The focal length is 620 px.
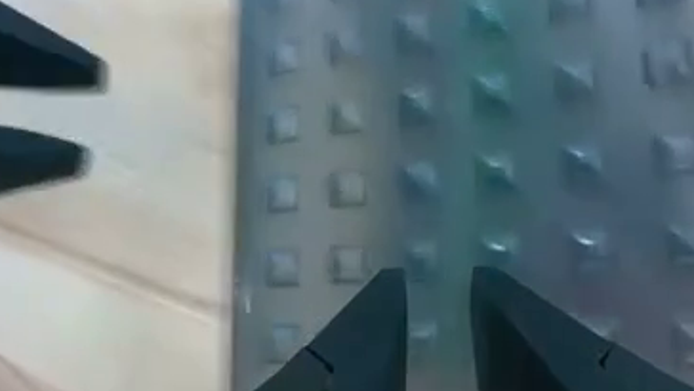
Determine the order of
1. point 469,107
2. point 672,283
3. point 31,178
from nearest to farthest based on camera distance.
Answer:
point 672,283 → point 469,107 → point 31,178

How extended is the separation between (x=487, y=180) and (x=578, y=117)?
25 millimetres

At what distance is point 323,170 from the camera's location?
0.159 meters

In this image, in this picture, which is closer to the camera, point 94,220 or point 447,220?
point 447,220

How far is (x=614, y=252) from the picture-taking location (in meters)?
0.130

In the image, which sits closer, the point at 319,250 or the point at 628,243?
the point at 628,243

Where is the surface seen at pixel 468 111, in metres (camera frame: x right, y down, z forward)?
(0.029, -0.020, 0.148)

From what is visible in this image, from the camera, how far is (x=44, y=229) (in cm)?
30.1

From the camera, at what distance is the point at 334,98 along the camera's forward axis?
0.162 metres

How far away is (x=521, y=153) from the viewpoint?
142 mm

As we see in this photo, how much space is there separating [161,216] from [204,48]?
0.243 ft

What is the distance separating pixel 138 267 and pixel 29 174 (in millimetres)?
103

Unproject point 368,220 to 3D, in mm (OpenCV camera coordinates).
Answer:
(6, 6, 150)

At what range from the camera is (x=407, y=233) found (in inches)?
5.72

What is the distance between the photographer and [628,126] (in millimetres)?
135

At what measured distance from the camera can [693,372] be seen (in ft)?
0.395

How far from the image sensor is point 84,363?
27.5cm

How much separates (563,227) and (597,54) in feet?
0.136

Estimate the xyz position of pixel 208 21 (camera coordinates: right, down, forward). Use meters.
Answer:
(-0.059, -0.075, 0.275)

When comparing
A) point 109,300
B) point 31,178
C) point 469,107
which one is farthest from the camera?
point 109,300

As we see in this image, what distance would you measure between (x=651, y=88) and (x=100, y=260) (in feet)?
0.776

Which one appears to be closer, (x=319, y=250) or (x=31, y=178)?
(x=319, y=250)

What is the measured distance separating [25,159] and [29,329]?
15.7 cm
